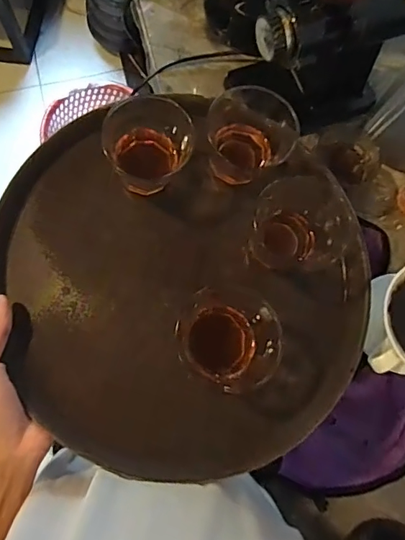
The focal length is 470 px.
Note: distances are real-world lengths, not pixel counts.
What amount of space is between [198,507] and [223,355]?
119 mm

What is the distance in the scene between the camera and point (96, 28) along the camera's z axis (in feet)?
5.186

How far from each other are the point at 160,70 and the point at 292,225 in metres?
0.365

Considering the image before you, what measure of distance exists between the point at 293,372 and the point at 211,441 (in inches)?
3.81

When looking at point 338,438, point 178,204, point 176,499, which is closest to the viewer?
point 176,499

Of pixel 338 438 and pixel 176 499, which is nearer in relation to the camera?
pixel 176 499

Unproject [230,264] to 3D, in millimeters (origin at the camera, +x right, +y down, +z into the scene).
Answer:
(25, -9, 475)

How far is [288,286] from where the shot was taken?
47.6 centimetres

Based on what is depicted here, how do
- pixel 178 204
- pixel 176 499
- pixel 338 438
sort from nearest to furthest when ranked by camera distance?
pixel 176 499 < pixel 178 204 < pixel 338 438

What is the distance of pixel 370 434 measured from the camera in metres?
0.625

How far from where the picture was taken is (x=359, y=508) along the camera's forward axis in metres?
0.617

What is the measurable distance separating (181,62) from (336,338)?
1.521 feet

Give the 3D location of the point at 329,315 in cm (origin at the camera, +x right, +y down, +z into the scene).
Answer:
(11.4, 3.7, 46.2)

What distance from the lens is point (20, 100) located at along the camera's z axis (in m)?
1.606

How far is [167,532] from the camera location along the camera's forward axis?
1.063ft

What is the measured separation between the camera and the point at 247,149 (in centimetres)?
46.1

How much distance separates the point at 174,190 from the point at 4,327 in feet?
0.653

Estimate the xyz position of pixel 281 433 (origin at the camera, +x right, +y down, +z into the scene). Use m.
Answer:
(0.063, 0.133, 0.435)

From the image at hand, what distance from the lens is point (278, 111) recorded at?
756 mm

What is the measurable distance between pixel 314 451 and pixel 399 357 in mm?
208

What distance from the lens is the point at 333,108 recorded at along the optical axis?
74.6 centimetres
